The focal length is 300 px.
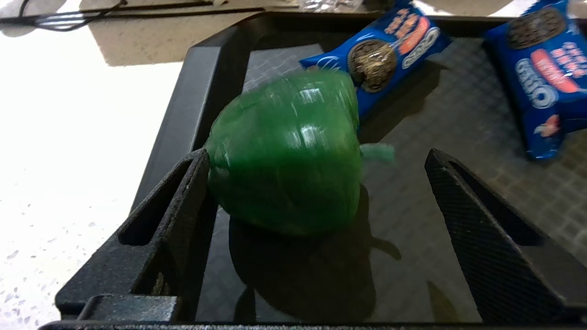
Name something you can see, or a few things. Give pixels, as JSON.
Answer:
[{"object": "black tray", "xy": [183, 101]}, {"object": "green pepper", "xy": [286, 151]}]

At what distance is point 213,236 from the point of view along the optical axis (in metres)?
0.179

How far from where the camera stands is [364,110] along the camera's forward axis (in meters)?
0.198

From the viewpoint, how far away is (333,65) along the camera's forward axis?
7.37 inches

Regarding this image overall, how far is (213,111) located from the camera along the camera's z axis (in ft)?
0.647

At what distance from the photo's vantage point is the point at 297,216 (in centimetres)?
12.8

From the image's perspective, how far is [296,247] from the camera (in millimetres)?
176

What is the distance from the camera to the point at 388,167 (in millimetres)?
199

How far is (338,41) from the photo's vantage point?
25.2 cm
